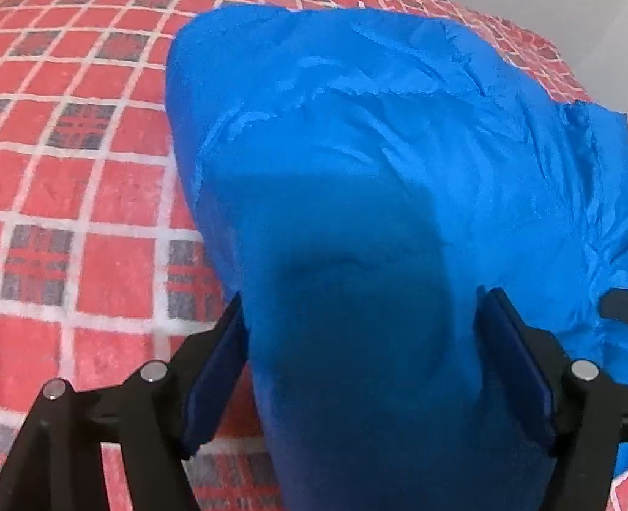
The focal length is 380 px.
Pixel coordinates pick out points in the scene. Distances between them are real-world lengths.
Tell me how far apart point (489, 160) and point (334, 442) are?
114 millimetres

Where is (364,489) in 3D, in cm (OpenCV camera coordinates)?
(1.0, 6.1, 8.4)

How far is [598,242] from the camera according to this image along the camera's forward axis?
0.151 metres

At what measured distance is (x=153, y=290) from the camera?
6.58 inches

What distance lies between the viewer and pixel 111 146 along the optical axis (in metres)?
0.200

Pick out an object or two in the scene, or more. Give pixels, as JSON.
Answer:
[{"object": "bed", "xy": [33, 169]}]

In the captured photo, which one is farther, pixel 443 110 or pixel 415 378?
pixel 443 110

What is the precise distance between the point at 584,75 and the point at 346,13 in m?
1.511

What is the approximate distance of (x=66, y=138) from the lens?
7.57 inches

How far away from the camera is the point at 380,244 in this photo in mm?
110

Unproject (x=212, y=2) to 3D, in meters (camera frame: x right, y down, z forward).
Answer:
(-0.120, -0.259, 0.324)

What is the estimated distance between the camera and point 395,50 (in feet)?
0.517

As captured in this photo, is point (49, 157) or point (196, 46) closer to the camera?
point (196, 46)

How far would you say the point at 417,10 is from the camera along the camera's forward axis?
19.03 inches

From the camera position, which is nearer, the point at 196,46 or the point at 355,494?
the point at 355,494

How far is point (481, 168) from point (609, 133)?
132 millimetres

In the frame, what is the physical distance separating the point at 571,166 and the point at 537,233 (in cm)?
6.1

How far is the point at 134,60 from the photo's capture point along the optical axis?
24.5 centimetres
